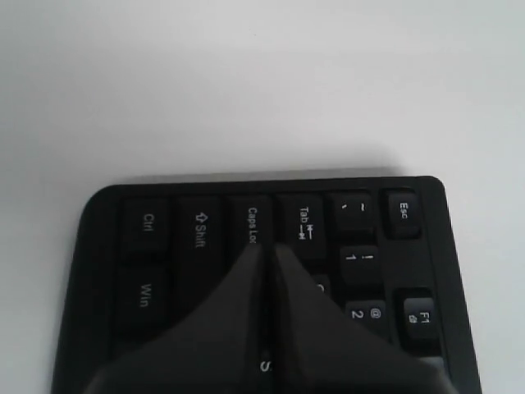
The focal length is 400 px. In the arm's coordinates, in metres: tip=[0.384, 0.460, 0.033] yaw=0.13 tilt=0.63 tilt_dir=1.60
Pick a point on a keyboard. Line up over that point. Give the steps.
Keyboard: pixel (372, 238)
Going straight down, the gripper lands at: (255, 293)
Error right in the image ≈ 0.041 m
Error up in the image ≈ 0.020 m
Image right, in the arm's axes = (cos(yaw), sin(yaw)) = (cos(0.13), sin(0.13)) = (0.992, 0.130)
Image up, in the arm's axes = (-sin(yaw), cos(yaw)) = (-0.130, 0.992)
Move = error right * image right + error up * image up = 0.041 * (0.992, 0.130) + 0.020 * (-0.130, 0.992) = (0.038, 0.025) m
Goal = tip + move = (0.384, 0.460) + (0.038, 0.025) = (0.422, 0.485) m
Length of the move = sqrt(0.038^2 + 0.025^2) = 0.045 m
Lined up before the move (within 0.02 m)? 0.045 >= 0.02, so no
